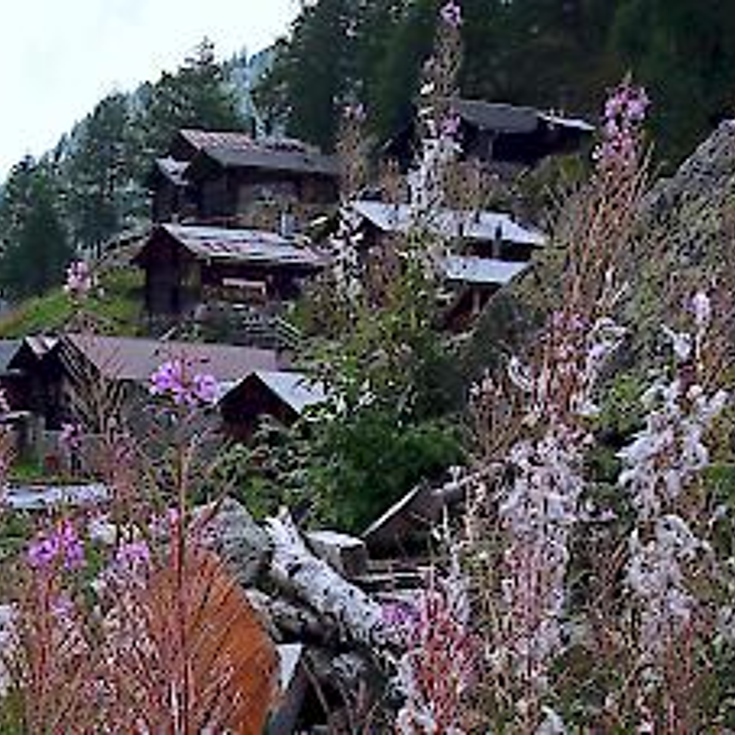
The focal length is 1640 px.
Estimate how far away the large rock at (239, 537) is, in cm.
602.3
